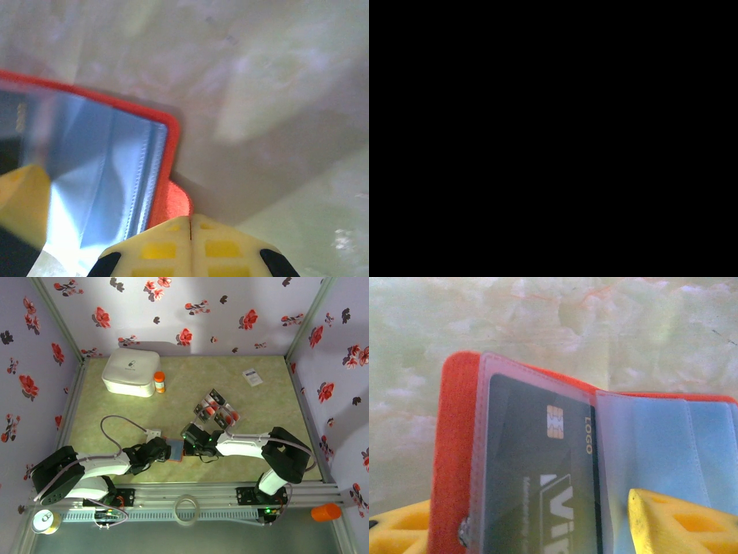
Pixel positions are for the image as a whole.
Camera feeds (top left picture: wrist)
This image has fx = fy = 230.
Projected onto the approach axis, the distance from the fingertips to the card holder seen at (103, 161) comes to 3.4 cm.
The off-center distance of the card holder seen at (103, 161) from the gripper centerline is 4.6 cm to the left.
